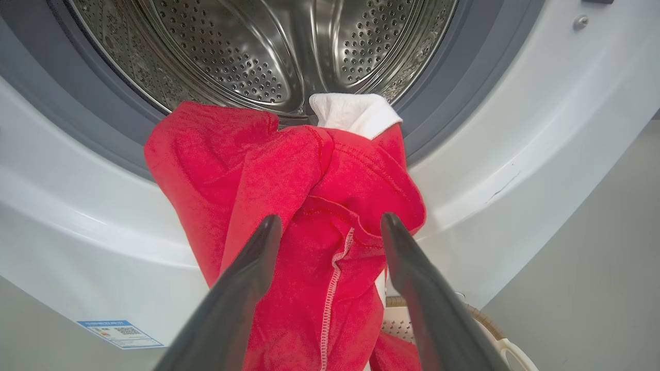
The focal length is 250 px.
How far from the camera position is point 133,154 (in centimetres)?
22.2

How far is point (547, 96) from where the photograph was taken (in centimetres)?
18.0

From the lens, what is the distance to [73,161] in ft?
0.693

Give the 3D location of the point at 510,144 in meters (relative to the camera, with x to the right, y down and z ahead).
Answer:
(0.150, -0.045, 0.205)

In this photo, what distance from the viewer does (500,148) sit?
8.22 inches

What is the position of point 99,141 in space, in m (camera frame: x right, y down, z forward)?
(-0.198, -0.049, 0.207)

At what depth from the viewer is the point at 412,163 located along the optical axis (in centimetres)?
23.9

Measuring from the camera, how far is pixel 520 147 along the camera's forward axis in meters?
0.204

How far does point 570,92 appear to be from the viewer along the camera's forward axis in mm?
172

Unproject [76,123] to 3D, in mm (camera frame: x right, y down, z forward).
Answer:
(-205, -61, 193)

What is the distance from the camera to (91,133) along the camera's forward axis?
201mm

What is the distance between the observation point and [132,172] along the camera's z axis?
23.2 centimetres
